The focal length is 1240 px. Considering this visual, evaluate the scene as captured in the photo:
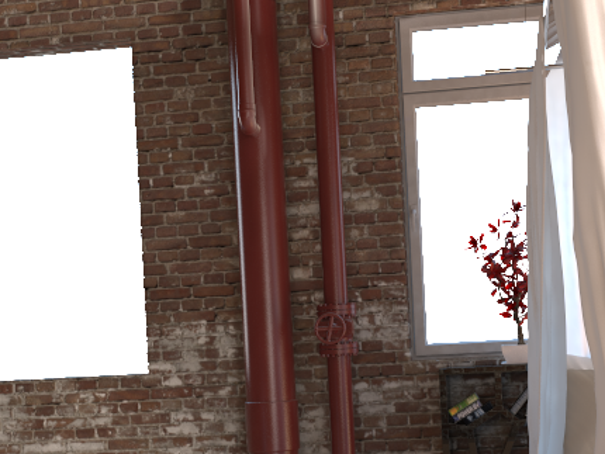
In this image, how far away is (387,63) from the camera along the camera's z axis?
6.54m

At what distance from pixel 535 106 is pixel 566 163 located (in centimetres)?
52

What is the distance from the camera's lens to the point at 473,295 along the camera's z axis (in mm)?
6467

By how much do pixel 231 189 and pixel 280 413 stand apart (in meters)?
1.25

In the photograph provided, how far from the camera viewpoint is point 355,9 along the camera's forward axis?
21.6 ft

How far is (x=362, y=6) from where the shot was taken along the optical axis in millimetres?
6594

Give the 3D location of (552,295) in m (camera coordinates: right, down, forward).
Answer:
(0.92, 0.25, 4.55)

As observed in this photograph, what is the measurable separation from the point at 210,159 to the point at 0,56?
140cm

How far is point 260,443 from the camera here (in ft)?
20.3

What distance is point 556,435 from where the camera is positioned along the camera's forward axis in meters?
4.55

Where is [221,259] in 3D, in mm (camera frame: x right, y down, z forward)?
(-430, 176, 6625)

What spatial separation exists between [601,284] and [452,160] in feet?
12.1

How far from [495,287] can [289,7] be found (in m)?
1.83

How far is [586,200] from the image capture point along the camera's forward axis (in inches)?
115

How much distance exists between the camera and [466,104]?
6552 mm

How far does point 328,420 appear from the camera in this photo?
21.2ft

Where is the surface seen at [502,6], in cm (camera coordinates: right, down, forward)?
(103, -113, 655)

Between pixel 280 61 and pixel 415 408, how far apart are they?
1.96 m

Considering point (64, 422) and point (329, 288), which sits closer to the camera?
point (329, 288)
